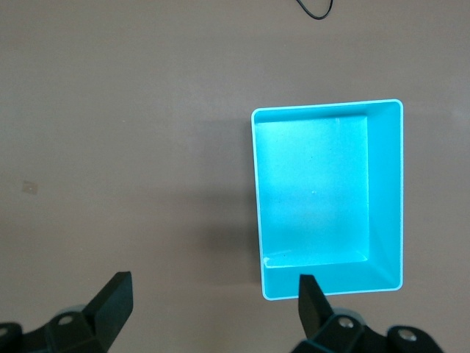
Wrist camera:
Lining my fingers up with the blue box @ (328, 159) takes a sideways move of 19 centimeters right.
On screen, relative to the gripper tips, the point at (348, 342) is lower.
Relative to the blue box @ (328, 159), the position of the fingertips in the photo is lower.
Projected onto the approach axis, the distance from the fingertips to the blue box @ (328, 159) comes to 39 centimeters.
